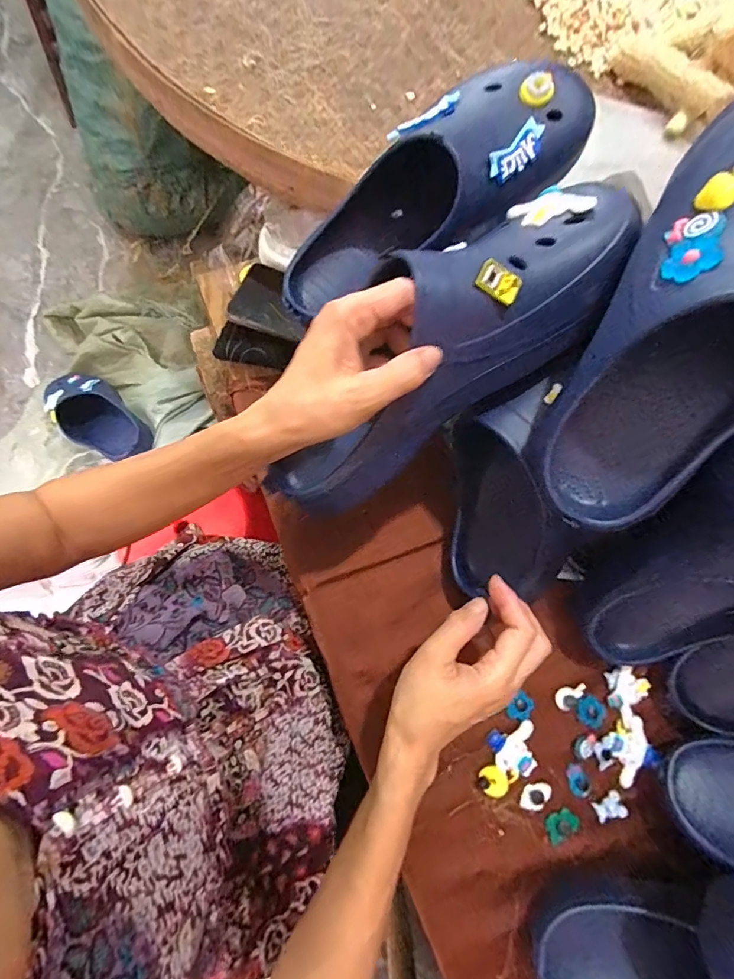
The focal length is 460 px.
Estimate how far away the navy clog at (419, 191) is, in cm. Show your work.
Edges: (283, 296), (589, 87)
Physical span ≈ 28.5 cm
Span in the image = sqrt((589 - 283)^2 + (296 - 87)^2) = 371 px
Depth = focal length * physical span / span in the image = 460 * 28.5 / 371 = 35.3 cm
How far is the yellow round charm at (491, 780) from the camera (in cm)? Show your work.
Edges: (494, 764), (494, 799)
Physical span ≈ 3.0 cm
Span in the image = 799 - 764 = 35 px
Depth = focal length * physical span / span in the image = 460 * 3.0 / 35 = 39.4 cm
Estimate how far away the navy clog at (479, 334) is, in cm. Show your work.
Edges: (264, 481), (638, 205)
Physical span ≈ 31.0 cm
Span in the image = sqrt((638 - 264)^2 + (481 - 205)^2) = 465 px
Depth = focal length * physical span / span in the image = 460 * 31.0 / 465 = 30.7 cm
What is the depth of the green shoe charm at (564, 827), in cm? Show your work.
Edges: (545, 832), (579, 818)
Physical span ≈ 3.1 cm
Span in the image = sqrt((579 - 545)^2 + (832 - 818)^2) = 37 px
Depth = focal length * physical span / span in the image = 460 * 3.1 / 37 = 38.5 cm
